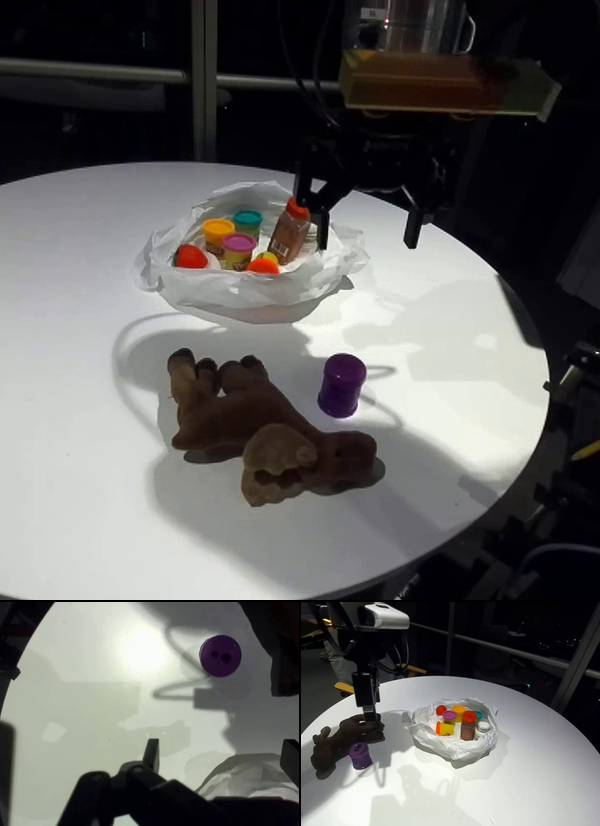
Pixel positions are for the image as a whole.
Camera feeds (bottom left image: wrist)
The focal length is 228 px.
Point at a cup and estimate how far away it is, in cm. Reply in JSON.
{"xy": [219, 656], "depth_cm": 25.1}
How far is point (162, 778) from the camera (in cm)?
10.7
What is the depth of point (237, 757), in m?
0.352
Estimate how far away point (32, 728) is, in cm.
35.8
